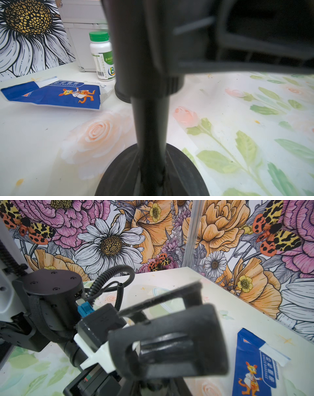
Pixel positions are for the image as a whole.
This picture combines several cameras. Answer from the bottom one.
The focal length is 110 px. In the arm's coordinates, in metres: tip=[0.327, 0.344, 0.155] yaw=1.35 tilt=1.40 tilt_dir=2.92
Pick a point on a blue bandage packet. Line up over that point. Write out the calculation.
Blue bandage packet: pixel (251, 366)
Spot straight below the gripper: (154, 365)
Offset right in the picture ≈ 0.182 m
Offset up in the picture ≈ 0.055 m
Picture right, in the arm's axes = (cos(yaw), sin(yaw)) = (cos(1.35), sin(1.35)) = (0.219, 0.976)
Picture up, in the arm's axes = (-sin(yaw), cos(yaw)) = (-0.976, 0.219)
Move = offset right × picture right + offset up × picture up = 0.182 × (0.219, 0.976) + 0.055 × (-0.976, 0.219) = (-0.014, 0.190) m
Target = tip + move = (0.327, 0.344) + (-0.014, 0.190) = (0.313, 0.534) m
Distance to move = √((-0.014)² + 0.190²) = 0.191 m
Lined up to begin with (within 0.02 m)? 0.191 ≥ 0.02, so no
